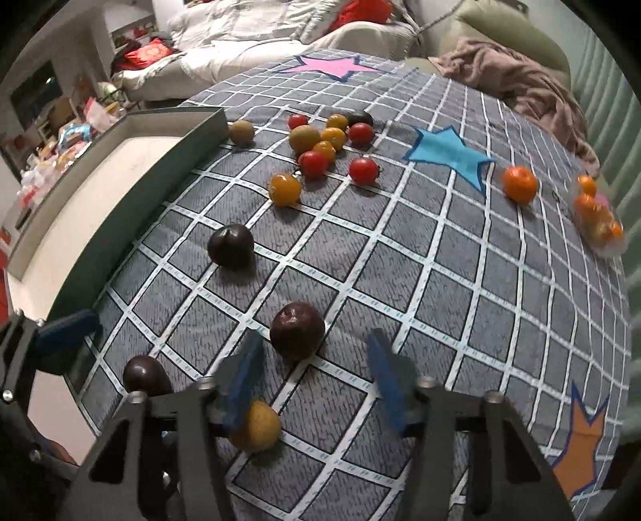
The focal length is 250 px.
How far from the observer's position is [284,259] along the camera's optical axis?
0.15 metres

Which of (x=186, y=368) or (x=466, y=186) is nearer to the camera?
(x=186, y=368)

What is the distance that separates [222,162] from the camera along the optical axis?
7.79 inches

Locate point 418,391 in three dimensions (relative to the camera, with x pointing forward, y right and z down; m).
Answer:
(0.071, 0.035, 0.040)

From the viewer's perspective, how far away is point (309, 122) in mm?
226

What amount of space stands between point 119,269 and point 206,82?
1.53 metres

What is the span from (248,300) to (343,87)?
335 mm

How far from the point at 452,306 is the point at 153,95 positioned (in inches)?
98.02

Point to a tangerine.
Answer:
(520, 184)

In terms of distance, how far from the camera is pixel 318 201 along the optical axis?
17.1 cm

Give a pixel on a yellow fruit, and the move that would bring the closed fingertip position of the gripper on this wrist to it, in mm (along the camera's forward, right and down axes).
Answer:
[257,427], offset (-42, -25, 28)

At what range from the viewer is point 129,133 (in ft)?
0.79

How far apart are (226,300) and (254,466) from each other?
0.10 metres

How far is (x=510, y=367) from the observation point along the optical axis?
110mm

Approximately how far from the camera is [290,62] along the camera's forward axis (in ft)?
1.21

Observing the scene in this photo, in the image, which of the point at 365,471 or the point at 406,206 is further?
the point at 406,206

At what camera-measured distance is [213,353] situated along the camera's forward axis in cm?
12.3

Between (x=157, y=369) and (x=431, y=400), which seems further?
(x=157, y=369)

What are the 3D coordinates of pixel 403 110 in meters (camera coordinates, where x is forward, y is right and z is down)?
(0.249, 0.113, -0.208)
